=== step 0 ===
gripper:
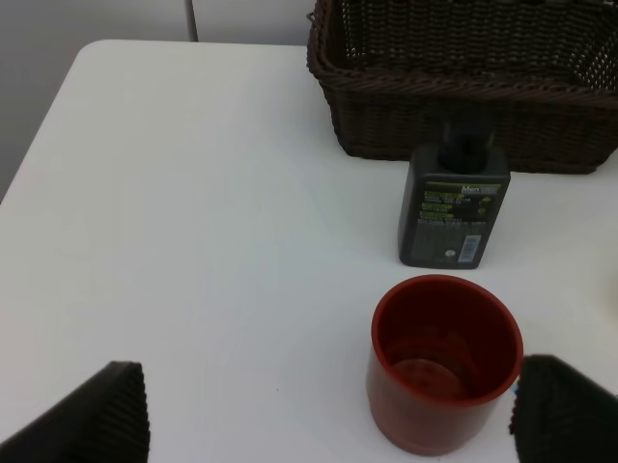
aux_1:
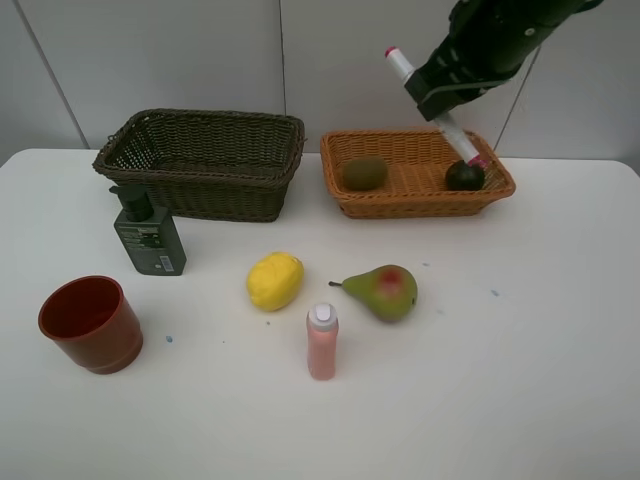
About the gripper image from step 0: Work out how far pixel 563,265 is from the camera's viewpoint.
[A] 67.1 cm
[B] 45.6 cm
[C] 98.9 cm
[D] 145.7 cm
B
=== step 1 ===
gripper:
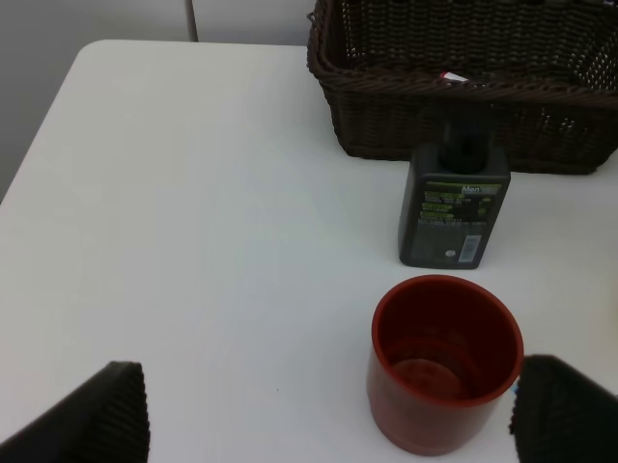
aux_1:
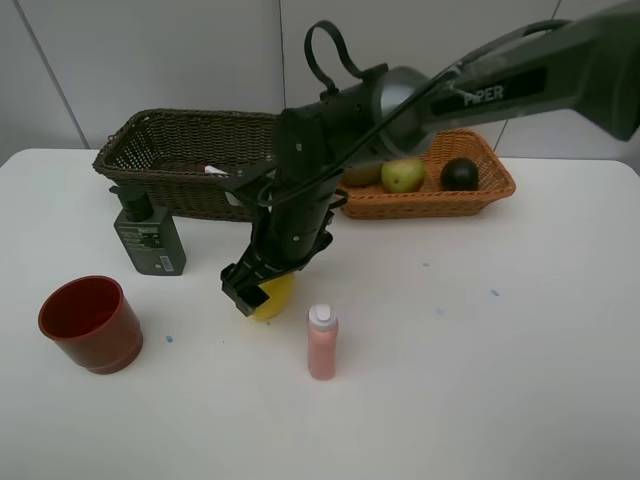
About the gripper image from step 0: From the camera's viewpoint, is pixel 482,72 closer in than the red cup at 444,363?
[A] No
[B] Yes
A
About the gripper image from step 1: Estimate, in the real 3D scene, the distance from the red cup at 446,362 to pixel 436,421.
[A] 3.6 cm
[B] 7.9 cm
B
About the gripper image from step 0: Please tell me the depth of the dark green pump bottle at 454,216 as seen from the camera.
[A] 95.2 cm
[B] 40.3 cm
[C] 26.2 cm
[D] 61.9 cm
B
